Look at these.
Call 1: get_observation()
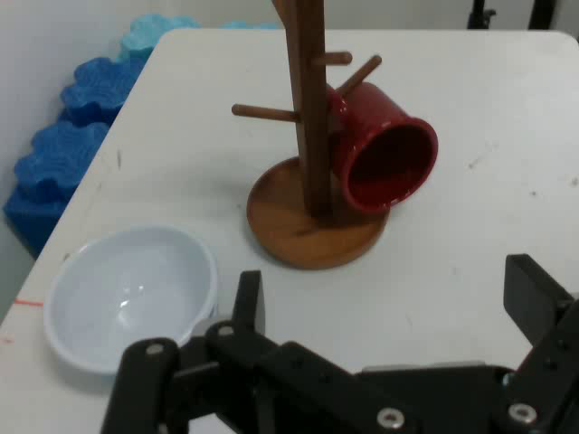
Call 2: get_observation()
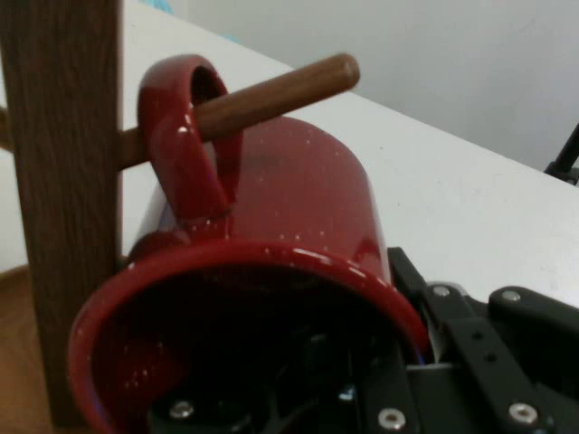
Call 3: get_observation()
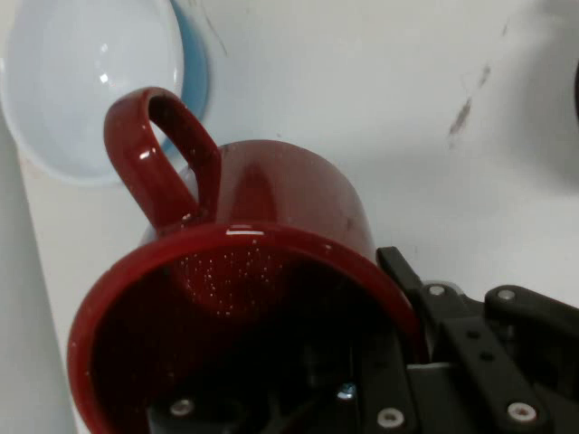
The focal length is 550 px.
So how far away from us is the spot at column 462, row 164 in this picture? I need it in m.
Around 0.326 m
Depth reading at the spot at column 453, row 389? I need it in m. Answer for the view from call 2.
Around 0.109 m
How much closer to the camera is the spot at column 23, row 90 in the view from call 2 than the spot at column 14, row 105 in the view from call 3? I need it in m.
0.239 m
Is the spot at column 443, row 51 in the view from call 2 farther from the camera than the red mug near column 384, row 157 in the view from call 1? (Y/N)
Y
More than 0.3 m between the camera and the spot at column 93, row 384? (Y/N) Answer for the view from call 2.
N
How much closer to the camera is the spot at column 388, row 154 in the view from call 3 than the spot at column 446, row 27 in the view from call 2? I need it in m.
0.461 m
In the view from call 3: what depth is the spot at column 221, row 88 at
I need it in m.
Around 0.388 m
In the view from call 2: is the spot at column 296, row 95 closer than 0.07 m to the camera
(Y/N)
N
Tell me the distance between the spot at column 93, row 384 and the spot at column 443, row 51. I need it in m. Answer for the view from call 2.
Around 0.797 m
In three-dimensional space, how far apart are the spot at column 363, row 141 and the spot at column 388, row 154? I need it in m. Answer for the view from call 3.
Around 0.018 m
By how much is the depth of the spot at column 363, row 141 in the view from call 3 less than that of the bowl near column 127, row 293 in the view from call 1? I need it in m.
0.146 m
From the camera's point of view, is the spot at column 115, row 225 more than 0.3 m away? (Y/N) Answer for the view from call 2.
N
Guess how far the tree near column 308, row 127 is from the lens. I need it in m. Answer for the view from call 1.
Around 0.467 m
